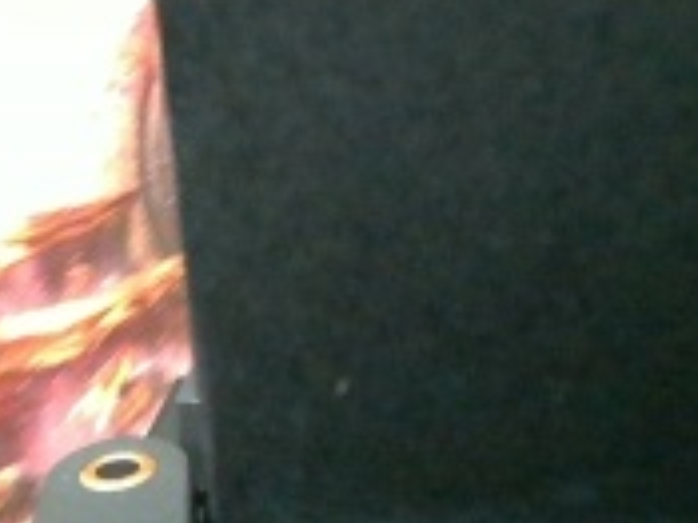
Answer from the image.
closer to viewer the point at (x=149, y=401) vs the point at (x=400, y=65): the point at (x=400, y=65)
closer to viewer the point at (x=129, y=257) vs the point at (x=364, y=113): the point at (x=364, y=113)
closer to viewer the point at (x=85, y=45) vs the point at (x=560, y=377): the point at (x=560, y=377)
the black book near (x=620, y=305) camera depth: 4.6 centimeters
